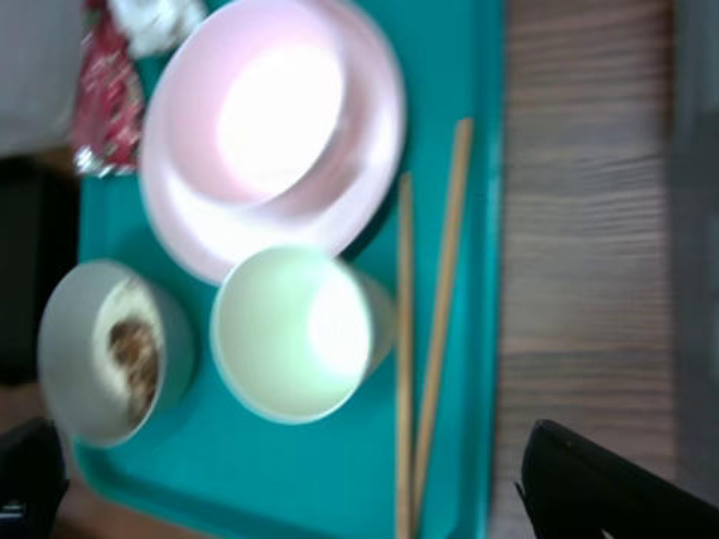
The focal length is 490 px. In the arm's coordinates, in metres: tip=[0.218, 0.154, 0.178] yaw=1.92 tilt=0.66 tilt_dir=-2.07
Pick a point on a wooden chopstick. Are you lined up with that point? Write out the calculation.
Wooden chopstick: pixel (463, 132)
Going straight down, the gripper lands at: (450, 349)
Gap right in the image ≈ 0.008 m
Gap up in the image ≈ 0.115 m
Image right, in the arm's axes = (cos(yaw), sin(yaw)) = (cos(1.92), sin(1.92)) = (-0.342, 0.940)
Image up, in the arm's axes = (-sin(yaw), cos(yaw)) = (-0.940, -0.342)
Move = gap right · image right + gap up · image up = 0.008 · (-0.342, 0.940) + 0.115 · (-0.940, -0.342) = (-0.111, -0.032) m
Goal = tip + move = (0.218, 0.154) + (-0.111, -0.032) = (0.107, 0.122) m
Length of the move = √((-0.111)² + (-0.032)²) = 0.116 m
Lined up (within 0.02 m)? 0.116 ≥ 0.02, so no
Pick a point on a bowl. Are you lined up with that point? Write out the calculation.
Bowl: pixel (104, 298)
Going straight down, the gripper lands at: (450, 349)
Gap right in the image ≈ -0.249 m
Gap up in the image ≈ 0.024 m
Image right, in the arm's axes = (cos(yaw), sin(yaw)) = (cos(1.92), sin(1.92)) = (-0.342, 0.940)
Image up, in the arm's axes = (-sin(yaw), cos(yaw)) = (-0.940, -0.342)
Move = gap right · image right + gap up · image up = -0.249 · (-0.342, 0.940) + 0.024 · (-0.940, -0.342) = (0.063, -0.242) m
Goal = tip + move = (0.218, 0.154) + (0.063, -0.242) = (0.281, -0.088) m
Length of the move = √(0.063² + (-0.242)²) = 0.250 m
Lined up (within 0.02 m)? 0.250 ≥ 0.02, so no
